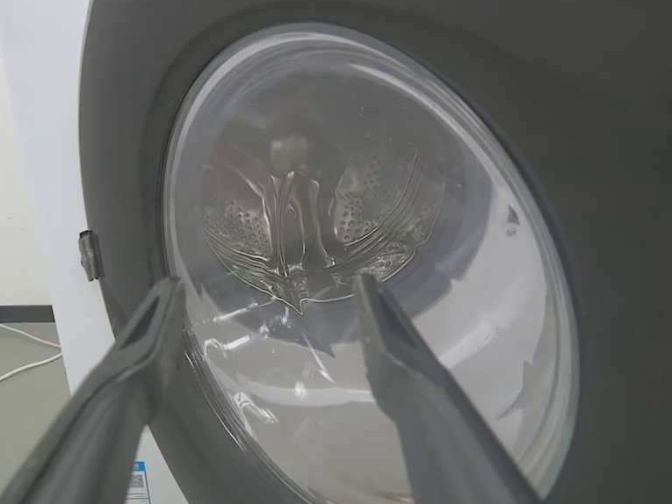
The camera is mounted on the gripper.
**Question:** Pick the nearer of the spot at pixel (x=63, y=121) and the spot at pixel (x=92, y=350).
A. the spot at pixel (x=63, y=121) B. the spot at pixel (x=92, y=350)
**Answer:** A

**Question:** Would you say the spot at pixel (x=15, y=358) lies more than 2 m from where the camera is?
A. No B. Yes
**Answer:** A

**Question:** How far from the camera would you say the spot at pixel (x=39, y=125) is?
A. 0.362 m B. 0.192 m C. 0.102 m
**Answer:** A

**Question:** Could you estimate how much farther the spot at pixel (x=96, y=308) is from the camera than the spot at pixel (x=18, y=43)?
A. 0.064 m B. 0.097 m
**Answer:** B

**Question:** What depth does the camera see the spot at pixel (x=25, y=64) at?
A. 0.073 m B. 0.034 m C. 0.342 m D. 0.158 m
**Answer:** C

**Question:** Compute the norm of the vector from the spot at pixel (x=25, y=64) to the spot at pixel (x=39, y=125).
A. 0.012 m B. 0.019 m C. 0.031 m D. 0.052 m
**Answer:** D

